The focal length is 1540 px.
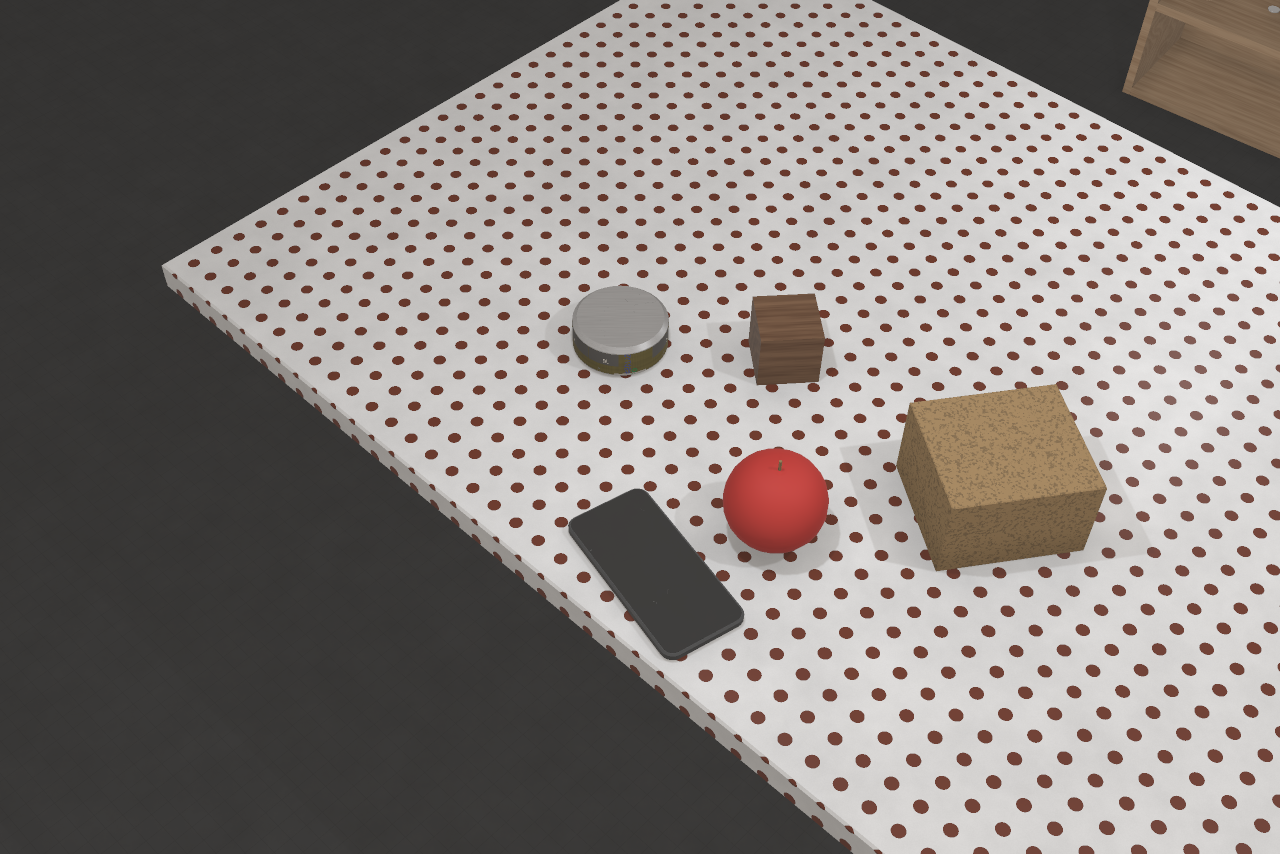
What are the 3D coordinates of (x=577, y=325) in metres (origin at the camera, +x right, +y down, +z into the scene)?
(-0.054, -0.088, 1.339)

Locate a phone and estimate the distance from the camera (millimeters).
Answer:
[656, 573], 1197 millimeters

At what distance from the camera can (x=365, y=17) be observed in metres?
3.02

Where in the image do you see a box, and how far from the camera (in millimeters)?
[998,477], 1173 millimeters

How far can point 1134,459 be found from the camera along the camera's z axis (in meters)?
1.29

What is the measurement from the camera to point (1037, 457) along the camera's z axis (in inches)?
46.71

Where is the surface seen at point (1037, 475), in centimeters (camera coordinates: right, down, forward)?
(30.4, 3.7, 117.5)

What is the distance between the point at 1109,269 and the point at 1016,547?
371 mm

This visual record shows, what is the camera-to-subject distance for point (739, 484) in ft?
3.88

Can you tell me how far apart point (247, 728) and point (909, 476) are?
1.08m

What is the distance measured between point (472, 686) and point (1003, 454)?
1021mm

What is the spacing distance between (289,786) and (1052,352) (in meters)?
1.10

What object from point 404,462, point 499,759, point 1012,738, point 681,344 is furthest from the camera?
point 499,759

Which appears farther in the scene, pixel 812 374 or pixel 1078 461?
pixel 812 374

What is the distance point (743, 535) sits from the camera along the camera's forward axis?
1190 mm

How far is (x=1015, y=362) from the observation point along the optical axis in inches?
53.72

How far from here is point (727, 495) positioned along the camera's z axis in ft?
3.92

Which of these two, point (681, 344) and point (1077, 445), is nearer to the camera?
point (1077, 445)

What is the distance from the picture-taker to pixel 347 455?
89.62 inches
